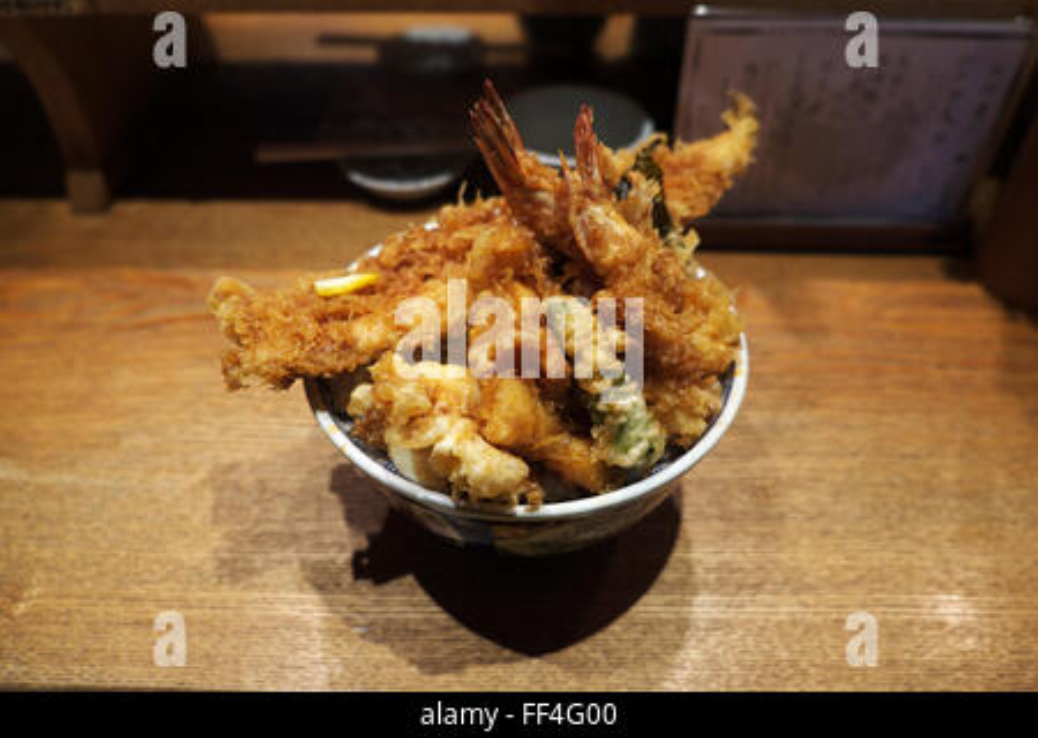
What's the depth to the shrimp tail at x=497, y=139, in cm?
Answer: Roughly 37.3 centimeters from the viewpoint.
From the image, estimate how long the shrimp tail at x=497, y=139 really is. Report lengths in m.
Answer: About 0.038 meters.
